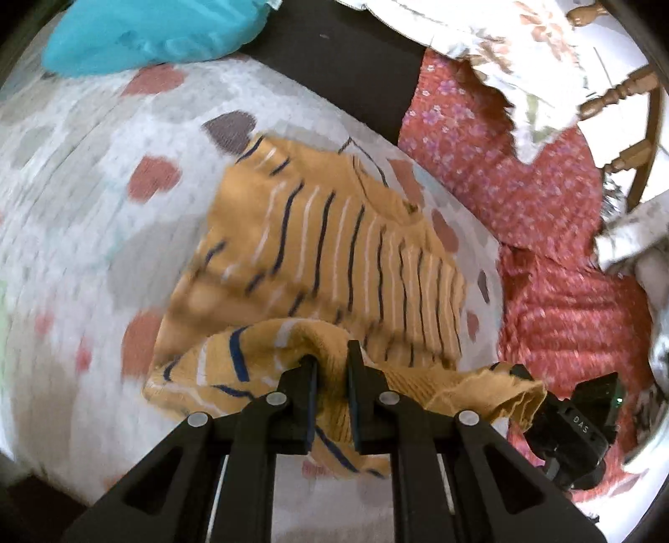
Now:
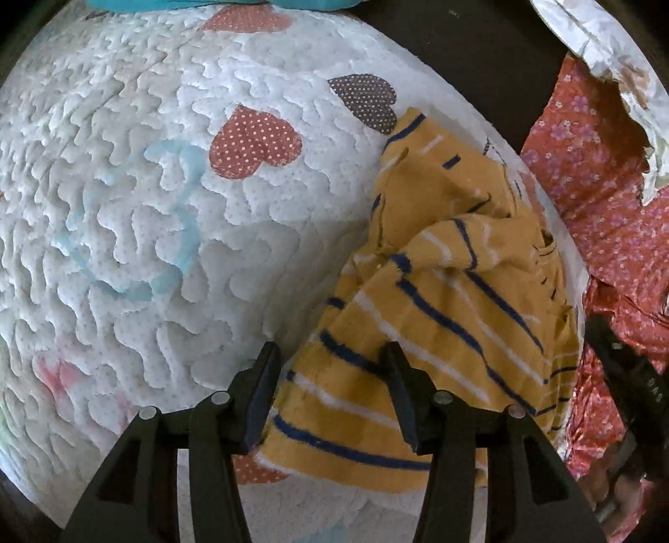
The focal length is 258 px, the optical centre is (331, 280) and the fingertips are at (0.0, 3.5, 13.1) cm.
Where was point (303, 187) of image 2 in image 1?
[180, 199]
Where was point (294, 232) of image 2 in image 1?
[171, 227]
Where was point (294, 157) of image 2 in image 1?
[176, 182]
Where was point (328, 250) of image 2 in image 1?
[191, 235]
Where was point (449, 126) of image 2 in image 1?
[303, 136]
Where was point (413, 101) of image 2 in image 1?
[270, 124]
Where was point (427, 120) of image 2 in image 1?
[275, 138]
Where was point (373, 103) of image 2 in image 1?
[234, 134]
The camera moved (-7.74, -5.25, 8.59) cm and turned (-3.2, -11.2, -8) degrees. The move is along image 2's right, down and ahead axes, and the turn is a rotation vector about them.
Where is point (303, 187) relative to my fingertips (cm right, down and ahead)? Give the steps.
In image 1: (180, 199)
Lens distortion: too large to triangulate
Estimated depth: about 15.0 cm
Right of the camera: about -1.7 cm
Down from the camera: about -5.7 cm
Offset = (right, down, depth) - fingertips = (-1.7, -5.7, 15.0) - (0.0, 3.5, 13.1) = (-1.7, -9.2, 1.9) cm
Is that point where the fingertips would close? no
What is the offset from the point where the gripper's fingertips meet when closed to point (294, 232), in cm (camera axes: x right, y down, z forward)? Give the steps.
In image 1: (171, 227)
Lens distortion: too large to triangulate
Estimated depth: about 14.2 cm
Right of the camera = (x - centre x) * depth / focal length = (294 - 331) * 14.2 / 258 = -2.0 cm
Down from the camera = (y - centre y) * depth / focal length = (232 - 280) * 14.2 / 258 = -2.6 cm
Offset = (right, down, depth) - fingertips = (-2.0, -2.6, 14.2) - (0.0, 3.5, 13.1) = (-2.0, -6.1, 1.1) cm
Is that point where the fingertips would close? no
